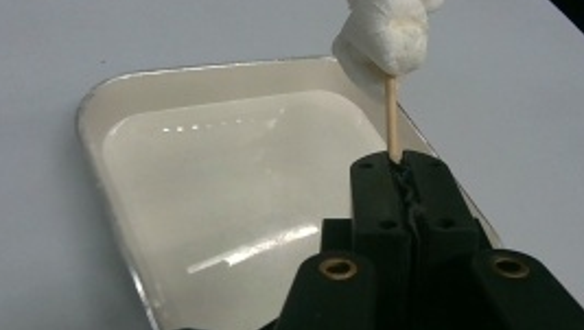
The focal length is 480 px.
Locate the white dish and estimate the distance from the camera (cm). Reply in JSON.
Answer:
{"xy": [121, 97], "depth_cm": 20.4}

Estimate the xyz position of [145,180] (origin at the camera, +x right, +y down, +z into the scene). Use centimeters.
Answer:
(-5.7, 0.6, 19.5)

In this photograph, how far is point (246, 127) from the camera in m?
0.228

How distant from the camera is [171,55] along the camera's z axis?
0.246 m

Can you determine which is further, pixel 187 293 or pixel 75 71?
pixel 75 71

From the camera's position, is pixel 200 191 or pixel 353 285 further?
pixel 200 191

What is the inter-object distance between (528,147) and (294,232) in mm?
183

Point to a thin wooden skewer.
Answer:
[390,121]

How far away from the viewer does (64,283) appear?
0.165 m

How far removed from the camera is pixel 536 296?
0.205ft

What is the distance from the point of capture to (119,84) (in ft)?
0.659

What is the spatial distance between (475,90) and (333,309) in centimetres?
28.7

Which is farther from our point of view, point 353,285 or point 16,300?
point 16,300

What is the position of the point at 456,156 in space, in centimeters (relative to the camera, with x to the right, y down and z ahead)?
(9.5, -0.5, 26.5)

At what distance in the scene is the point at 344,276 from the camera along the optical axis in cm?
7.1

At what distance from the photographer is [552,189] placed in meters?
0.275

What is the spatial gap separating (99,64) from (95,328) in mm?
123

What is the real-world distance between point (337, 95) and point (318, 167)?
55 mm

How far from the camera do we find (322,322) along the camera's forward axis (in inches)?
2.41
